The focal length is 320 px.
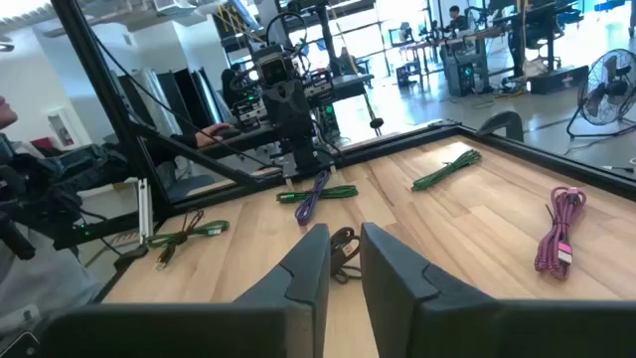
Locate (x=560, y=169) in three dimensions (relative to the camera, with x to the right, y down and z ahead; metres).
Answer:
(0.362, -0.017, 0.471)

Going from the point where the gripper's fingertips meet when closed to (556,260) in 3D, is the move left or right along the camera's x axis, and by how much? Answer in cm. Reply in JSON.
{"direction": "right", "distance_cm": 21.7}

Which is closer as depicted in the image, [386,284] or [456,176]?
[386,284]

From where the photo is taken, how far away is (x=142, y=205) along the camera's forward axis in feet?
2.31

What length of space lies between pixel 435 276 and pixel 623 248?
1.220ft

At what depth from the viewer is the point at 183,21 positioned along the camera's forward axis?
5.21 metres

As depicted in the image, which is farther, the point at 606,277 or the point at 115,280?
the point at 115,280

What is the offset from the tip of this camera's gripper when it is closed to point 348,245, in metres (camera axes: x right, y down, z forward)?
(0.030, 0.062, 0.294)

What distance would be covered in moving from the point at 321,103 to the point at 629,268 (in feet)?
1.52

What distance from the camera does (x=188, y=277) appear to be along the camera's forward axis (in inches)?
19.26

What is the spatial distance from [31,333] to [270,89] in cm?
47.6

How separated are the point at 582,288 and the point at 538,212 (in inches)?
5.51

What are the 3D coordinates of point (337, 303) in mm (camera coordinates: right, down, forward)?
(24, 133, 350)

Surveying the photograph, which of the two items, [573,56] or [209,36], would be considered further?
[209,36]

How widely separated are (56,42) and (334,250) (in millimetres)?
5943

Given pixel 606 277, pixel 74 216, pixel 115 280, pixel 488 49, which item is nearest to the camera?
pixel 606 277

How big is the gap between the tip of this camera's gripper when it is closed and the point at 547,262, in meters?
0.29

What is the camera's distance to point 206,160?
2.419 feet

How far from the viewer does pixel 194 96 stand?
18.224 ft

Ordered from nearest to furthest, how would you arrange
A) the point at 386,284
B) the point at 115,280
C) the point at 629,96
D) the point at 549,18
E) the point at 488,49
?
the point at 386,284 < the point at 115,280 < the point at 629,96 < the point at 549,18 < the point at 488,49

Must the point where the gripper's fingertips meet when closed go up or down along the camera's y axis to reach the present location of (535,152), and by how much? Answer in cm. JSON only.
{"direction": "up", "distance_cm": 6.5}

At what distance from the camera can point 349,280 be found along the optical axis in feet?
1.25

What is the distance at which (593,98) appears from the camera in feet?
8.26

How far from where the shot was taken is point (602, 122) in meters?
2.58

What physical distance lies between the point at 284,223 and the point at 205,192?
0.35m

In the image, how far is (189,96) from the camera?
5538 millimetres

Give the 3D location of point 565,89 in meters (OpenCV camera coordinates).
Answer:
(3.011, -1.094, 3.830)
